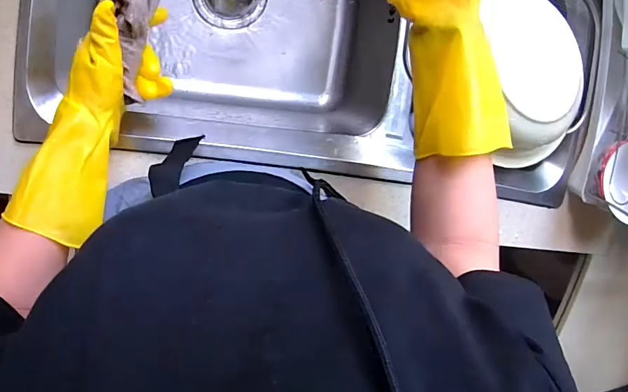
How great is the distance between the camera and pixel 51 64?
15.98 inches

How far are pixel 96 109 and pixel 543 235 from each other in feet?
2.131

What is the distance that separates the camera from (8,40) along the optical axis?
37.2 cm

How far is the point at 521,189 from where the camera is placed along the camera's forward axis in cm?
57.6

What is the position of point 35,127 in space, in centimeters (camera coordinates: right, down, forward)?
(-30.6, -8.1, 40.6)

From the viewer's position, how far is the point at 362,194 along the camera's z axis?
0.516m

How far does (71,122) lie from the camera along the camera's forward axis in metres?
0.331

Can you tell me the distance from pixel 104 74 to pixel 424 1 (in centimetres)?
29.5

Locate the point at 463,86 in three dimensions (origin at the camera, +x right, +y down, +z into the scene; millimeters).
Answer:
(128, -89, 337)

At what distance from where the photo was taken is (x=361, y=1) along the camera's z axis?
0.619 metres

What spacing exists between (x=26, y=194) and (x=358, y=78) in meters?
0.503

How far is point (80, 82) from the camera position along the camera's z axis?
33.7 centimetres

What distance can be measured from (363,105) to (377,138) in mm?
156

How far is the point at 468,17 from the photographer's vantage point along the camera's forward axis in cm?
33.9

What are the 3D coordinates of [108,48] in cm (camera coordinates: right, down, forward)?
(-18.0, -13.7, 34.3)

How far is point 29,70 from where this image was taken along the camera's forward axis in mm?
382
